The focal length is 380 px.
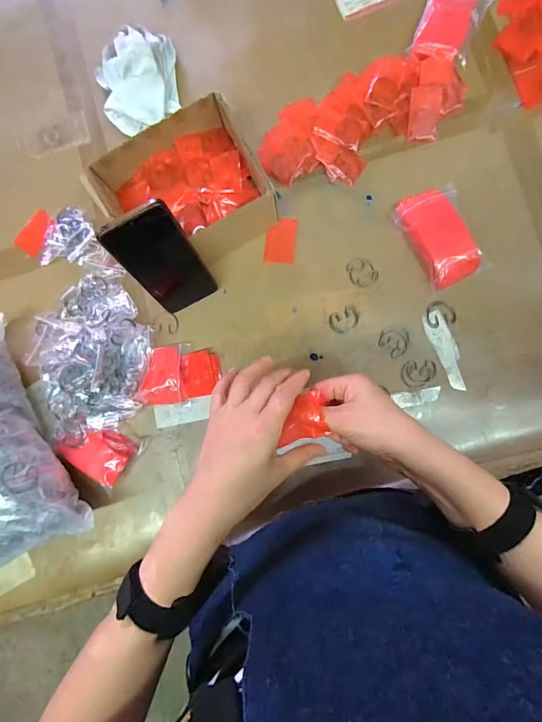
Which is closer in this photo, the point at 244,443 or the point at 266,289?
the point at 244,443

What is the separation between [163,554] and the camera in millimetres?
303

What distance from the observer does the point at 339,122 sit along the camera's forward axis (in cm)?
50.7

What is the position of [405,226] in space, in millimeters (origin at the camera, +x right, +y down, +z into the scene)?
(177, -177, 501)

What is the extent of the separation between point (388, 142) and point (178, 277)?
0.34 metres

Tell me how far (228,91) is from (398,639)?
63.6cm

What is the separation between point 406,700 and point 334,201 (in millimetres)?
514

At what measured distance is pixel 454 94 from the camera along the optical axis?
504 mm

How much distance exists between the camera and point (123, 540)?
51.4 centimetres

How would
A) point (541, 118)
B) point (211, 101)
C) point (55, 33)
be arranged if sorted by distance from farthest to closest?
point (55, 33)
point (541, 118)
point (211, 101)

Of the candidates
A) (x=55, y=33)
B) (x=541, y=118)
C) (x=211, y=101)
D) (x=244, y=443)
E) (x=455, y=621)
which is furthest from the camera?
(x=55, y=33)

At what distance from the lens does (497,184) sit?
0.51m

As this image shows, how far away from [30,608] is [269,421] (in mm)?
481

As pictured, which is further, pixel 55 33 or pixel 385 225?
pixel 55 33

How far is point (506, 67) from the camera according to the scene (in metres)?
0.52

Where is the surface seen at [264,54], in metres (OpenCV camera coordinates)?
(-0.009, -0.434, 0.538)

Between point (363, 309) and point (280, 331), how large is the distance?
11.5cm

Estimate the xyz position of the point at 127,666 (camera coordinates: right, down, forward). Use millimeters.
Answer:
(-109, 232, 289)

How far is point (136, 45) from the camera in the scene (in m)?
0.48

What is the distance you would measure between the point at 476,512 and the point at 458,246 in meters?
0.32

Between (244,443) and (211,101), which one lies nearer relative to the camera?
(244,443)

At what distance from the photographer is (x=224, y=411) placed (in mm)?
354

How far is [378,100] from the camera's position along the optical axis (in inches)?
19.97
